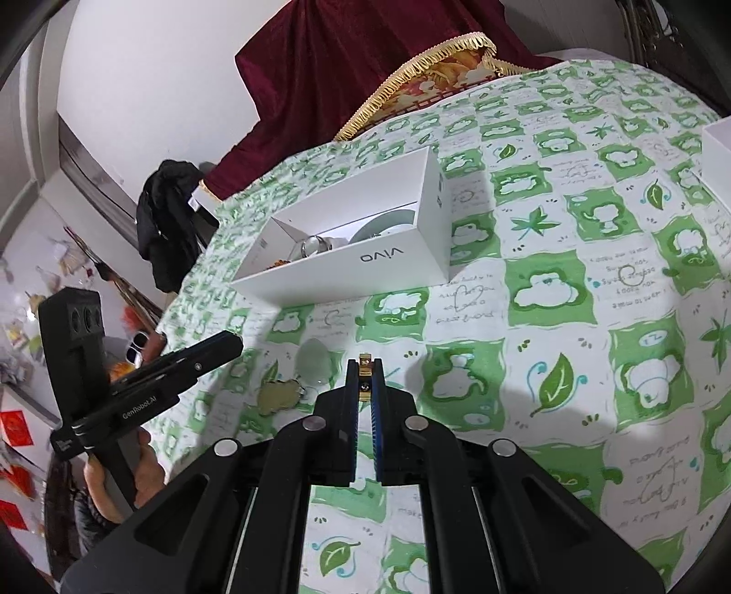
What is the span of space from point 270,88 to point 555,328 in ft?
1.821

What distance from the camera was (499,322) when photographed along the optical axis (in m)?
0.126

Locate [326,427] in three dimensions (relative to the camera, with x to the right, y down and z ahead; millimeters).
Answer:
(-10, 36, 73)

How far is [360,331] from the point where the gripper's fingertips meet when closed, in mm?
49

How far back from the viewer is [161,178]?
0.801 meters

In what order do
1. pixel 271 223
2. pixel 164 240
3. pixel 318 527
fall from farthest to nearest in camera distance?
1. pixel 164 240
2. pixel 271 223
3. pixel 318 527

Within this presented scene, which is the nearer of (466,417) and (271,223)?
(466,417)

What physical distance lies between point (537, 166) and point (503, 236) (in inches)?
3.07

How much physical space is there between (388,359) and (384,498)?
75 millimetres

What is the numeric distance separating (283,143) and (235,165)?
146 millimetres

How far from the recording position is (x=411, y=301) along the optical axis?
168 millimetres

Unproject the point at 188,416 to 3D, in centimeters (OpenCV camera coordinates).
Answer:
(-18.3, 12.2, 23.3)

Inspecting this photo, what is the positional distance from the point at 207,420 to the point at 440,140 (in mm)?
371

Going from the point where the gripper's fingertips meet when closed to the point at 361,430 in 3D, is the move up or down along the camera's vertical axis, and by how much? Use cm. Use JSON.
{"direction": "down", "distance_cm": 3.1}

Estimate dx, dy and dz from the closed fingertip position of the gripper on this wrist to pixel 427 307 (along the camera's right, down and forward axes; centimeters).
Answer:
(3.5, -3.2, 2.9)

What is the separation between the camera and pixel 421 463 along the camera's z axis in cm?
6.3

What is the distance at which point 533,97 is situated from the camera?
22.4 centimetres

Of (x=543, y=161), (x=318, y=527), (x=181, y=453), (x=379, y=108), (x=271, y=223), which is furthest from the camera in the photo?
(x=379, y=108)

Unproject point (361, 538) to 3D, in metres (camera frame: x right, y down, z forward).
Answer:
(-0.001, 0.110, 0.094)

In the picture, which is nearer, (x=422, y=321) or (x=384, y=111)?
(x=422, y=321)

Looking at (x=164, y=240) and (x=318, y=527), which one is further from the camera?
(x=164, y=240)

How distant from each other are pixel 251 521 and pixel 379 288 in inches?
6.16

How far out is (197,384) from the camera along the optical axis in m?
0.256

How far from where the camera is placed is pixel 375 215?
24.8cm

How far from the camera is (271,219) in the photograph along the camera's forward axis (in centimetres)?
28.5

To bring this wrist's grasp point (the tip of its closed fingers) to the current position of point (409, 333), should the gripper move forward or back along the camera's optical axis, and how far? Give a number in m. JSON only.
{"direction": "forward", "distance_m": 0.025}

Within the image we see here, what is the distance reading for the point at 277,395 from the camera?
7.21 inches
